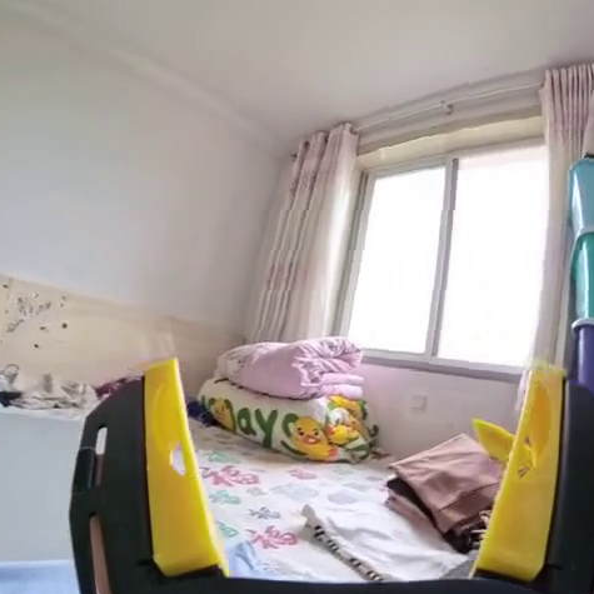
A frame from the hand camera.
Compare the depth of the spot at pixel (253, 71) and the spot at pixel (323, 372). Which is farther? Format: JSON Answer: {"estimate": "spot at pixel (253, 71)"}
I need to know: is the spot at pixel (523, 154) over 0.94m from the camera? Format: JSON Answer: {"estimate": true}
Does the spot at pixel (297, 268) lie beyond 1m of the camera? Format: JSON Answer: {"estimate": true}
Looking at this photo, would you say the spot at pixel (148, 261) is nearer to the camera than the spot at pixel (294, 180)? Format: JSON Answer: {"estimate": true}
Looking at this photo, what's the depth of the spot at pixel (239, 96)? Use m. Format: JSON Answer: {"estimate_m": 3.12}
